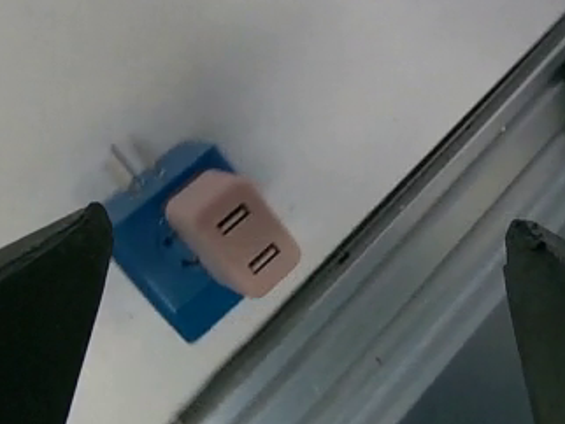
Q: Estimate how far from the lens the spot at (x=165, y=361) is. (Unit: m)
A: 0.342
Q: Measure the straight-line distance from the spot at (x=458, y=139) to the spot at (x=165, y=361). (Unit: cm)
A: 20.2
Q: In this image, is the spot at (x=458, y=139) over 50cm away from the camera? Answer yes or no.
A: No.
